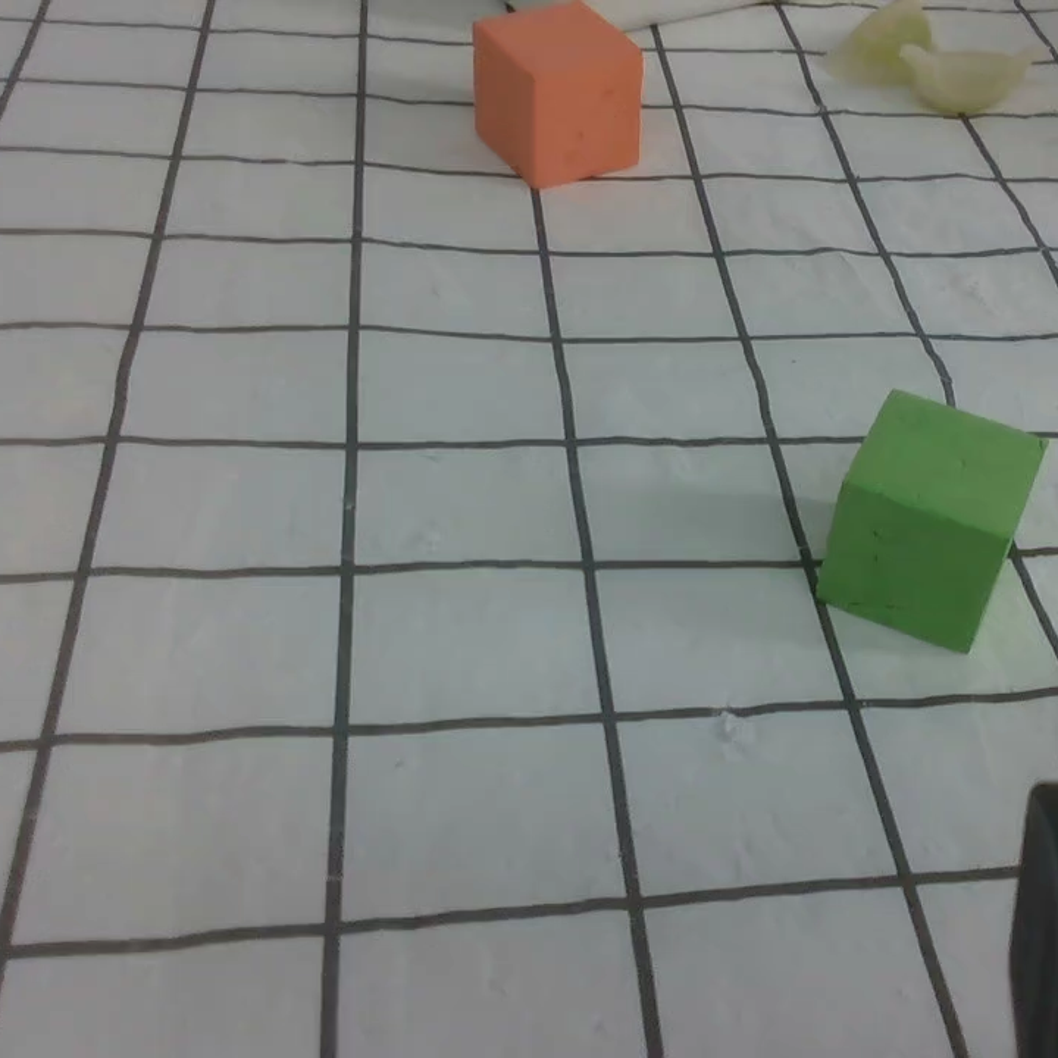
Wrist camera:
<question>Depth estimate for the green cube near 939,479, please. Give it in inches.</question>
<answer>10.4in.</answer>
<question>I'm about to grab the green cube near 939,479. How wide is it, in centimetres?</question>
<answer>3.5cm.</answer>
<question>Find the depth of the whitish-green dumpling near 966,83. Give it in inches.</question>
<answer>18.0in.</answer>
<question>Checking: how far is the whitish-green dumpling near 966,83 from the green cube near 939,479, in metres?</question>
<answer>0.245m.</answer>
